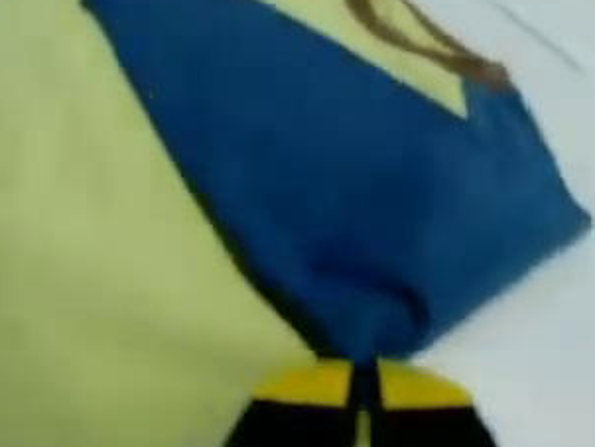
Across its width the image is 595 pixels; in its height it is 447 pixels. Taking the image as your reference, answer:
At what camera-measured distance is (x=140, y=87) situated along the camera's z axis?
181 mm

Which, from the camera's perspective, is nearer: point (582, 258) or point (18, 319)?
point (18, 319)

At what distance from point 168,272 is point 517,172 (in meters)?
0.165

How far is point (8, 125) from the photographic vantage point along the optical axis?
6.20 inches

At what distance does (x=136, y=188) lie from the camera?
0.501 ft

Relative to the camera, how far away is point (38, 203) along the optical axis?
0.463ft

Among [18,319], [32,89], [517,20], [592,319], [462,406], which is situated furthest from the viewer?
[517,20]

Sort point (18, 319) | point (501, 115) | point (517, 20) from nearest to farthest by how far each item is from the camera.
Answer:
point (18, 319) < point (501, 115) < point (517, 20)

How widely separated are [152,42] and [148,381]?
16.8cm

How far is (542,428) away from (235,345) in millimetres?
115

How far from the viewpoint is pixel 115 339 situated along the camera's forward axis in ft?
0.400

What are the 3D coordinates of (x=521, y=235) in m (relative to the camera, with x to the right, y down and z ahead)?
(0.096, 0.007, 0.161)

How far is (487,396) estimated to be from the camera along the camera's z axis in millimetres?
129

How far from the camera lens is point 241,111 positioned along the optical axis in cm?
17.9

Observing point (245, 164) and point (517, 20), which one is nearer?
point (245, 164)

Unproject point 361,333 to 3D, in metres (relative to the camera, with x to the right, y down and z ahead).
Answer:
(0.020, 0.036, 0.129)

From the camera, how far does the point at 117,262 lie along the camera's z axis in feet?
0.446

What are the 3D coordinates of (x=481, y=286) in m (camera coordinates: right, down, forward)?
(0.069, 0.025, 0.145)

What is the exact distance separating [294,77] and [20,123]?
13.8cm

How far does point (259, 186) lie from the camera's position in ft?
0.526

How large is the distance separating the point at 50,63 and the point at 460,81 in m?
0.234

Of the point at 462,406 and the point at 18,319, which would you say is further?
the point at 18,319

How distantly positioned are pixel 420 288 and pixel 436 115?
10.0 cm
